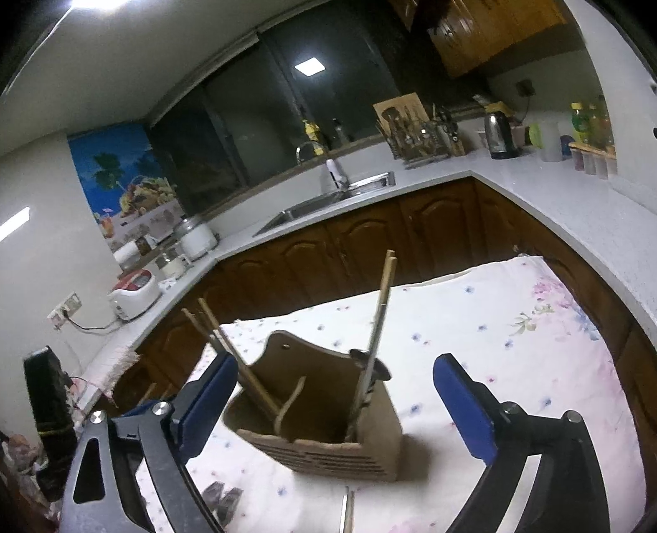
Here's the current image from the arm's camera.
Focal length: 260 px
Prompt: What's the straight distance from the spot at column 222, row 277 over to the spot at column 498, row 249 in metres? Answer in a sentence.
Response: That's roughly 1.45 meters.

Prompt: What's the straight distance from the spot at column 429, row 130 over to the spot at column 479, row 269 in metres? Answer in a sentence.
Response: That's roughly 1.12 meters.

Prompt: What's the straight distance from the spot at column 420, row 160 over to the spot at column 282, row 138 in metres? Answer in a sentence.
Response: That's roughly 1.00 meters.

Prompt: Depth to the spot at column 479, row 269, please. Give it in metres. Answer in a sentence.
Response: The depth is 0.42 meters.

